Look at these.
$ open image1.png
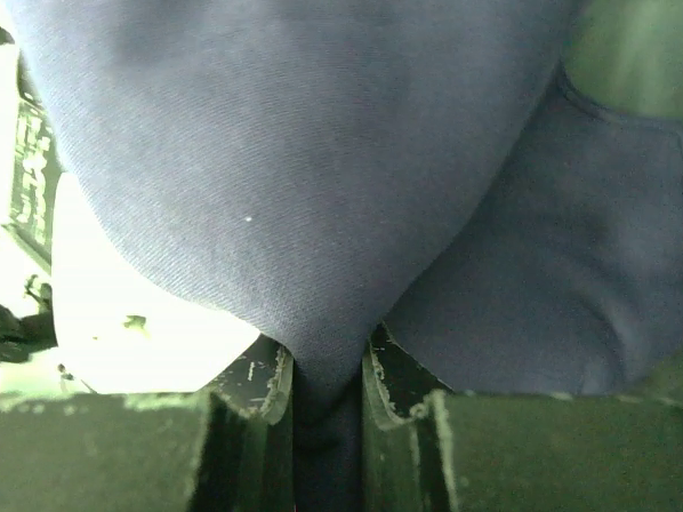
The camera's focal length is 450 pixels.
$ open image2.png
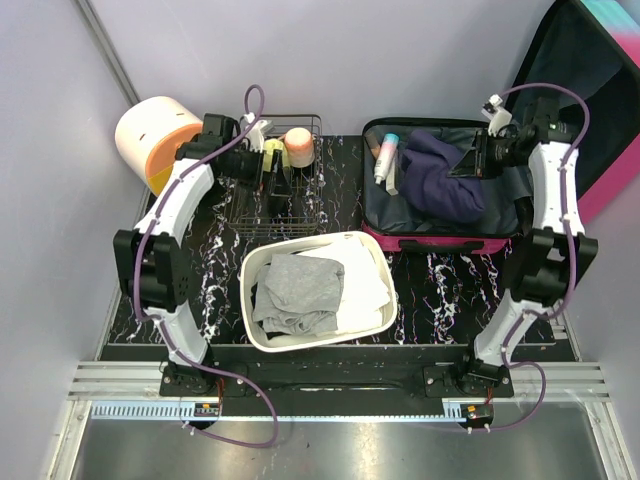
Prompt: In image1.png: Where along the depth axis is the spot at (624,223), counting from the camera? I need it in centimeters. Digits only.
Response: 23.5

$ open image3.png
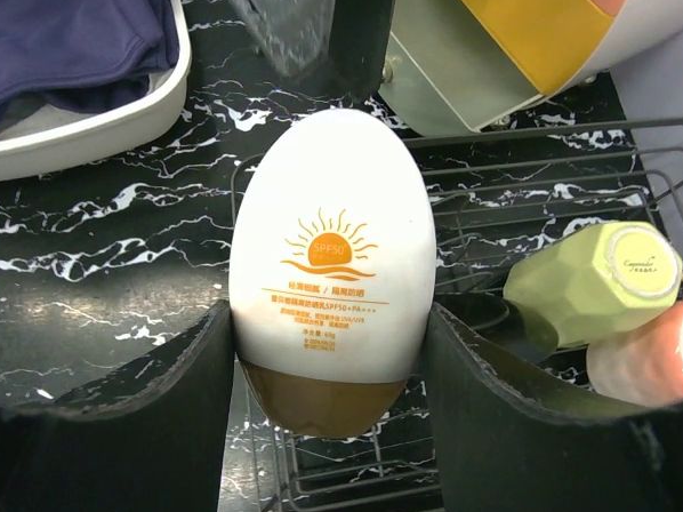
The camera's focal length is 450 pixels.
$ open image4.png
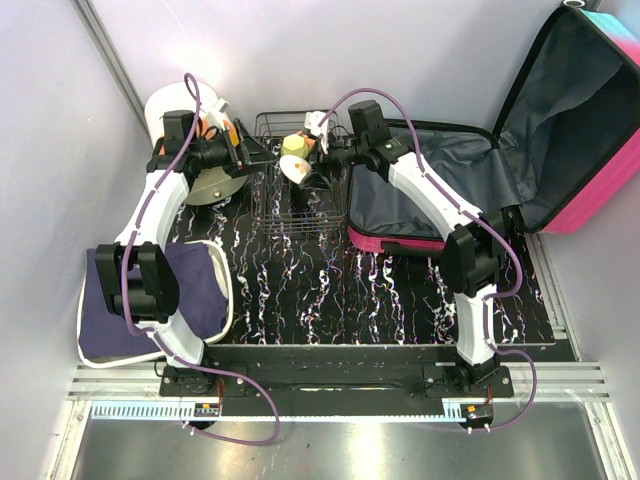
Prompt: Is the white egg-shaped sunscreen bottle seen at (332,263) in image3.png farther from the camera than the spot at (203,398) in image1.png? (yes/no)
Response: yes

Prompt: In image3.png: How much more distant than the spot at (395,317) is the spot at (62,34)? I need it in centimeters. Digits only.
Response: 24.2

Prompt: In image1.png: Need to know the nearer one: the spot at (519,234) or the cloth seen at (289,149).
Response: cloth seen at (289,149)

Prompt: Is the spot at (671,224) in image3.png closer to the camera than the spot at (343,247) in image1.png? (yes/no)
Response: no

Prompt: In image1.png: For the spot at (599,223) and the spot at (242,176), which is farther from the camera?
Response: spot at (599,223)

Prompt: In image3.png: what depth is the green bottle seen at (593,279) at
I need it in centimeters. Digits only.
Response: 28.5

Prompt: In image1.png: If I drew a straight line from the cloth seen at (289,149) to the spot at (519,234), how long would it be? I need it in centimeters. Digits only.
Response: 17.2

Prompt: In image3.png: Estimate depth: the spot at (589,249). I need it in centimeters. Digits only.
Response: 29.0

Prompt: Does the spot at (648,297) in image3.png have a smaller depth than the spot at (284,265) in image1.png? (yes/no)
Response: no

